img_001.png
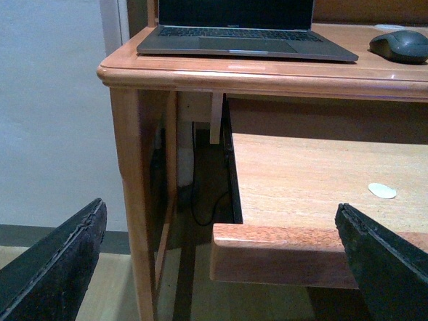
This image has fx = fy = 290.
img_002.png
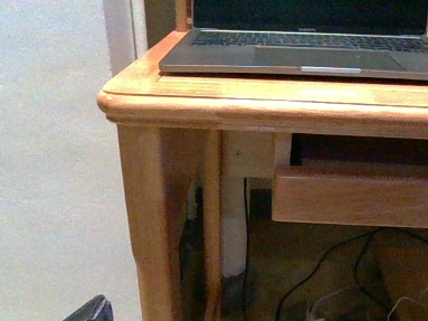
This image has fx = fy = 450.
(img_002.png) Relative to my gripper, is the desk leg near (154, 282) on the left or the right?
left

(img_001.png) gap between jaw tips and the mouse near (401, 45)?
about 43.1 centimetres

